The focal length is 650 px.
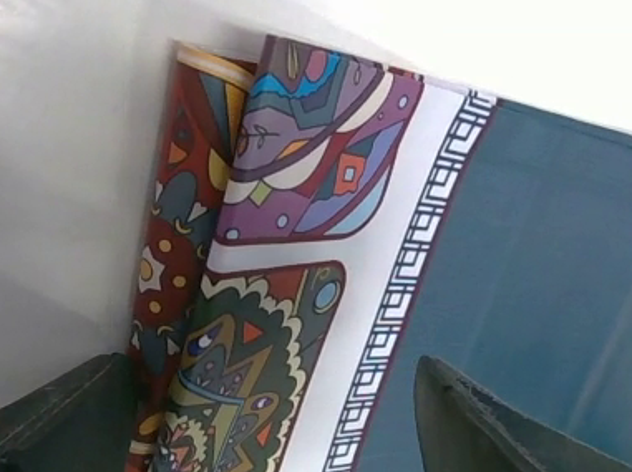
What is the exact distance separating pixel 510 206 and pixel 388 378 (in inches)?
2.40

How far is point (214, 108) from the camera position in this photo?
4.88 inches

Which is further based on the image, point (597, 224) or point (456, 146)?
point (597, 224)

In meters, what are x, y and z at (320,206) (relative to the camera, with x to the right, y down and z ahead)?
(0.001, -0.007, 0.144)

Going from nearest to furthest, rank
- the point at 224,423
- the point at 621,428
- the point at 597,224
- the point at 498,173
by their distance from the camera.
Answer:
the point at 224,423 < the point at 498,173 < the point at 597,224 < the point at 621,428

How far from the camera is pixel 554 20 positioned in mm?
179

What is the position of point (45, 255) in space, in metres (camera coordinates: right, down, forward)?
(-0.053, 0.004, 0.125)

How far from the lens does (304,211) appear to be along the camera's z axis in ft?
0.465

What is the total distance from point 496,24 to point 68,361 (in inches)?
5.16

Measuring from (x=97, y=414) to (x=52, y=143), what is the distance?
0.051m

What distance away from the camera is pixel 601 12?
0.188 metres

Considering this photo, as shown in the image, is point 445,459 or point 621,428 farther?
point 621,428

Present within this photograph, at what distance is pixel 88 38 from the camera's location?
4.54 inches

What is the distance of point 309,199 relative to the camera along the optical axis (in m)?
0.141

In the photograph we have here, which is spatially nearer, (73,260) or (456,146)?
(73,260)

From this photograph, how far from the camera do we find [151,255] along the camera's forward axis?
0.133 m

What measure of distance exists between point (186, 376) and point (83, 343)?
23 mm

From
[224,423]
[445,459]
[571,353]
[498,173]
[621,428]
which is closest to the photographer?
[445,459]

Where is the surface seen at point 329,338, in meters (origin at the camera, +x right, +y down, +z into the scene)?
(0.003, 0.026, 0.166)

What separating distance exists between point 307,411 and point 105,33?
107mm

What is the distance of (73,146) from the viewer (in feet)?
0.395

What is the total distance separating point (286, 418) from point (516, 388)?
105mm

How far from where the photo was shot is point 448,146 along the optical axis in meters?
0.163
